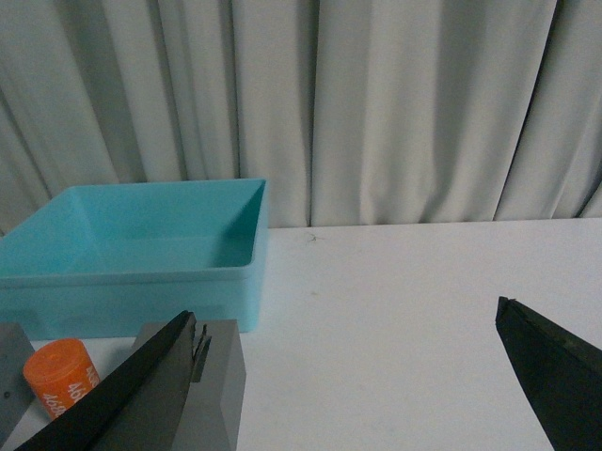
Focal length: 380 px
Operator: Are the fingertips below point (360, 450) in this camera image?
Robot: nope
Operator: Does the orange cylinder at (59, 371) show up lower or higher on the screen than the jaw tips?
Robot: lower
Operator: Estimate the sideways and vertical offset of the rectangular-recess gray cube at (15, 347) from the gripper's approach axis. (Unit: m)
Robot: left 0.279, down 0.202
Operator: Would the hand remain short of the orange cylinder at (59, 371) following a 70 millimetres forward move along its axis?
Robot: yep
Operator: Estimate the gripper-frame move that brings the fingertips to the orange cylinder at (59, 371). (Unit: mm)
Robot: left 209, down 186, forward 131
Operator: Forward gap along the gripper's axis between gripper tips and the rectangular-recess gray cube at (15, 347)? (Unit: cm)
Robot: 17.1
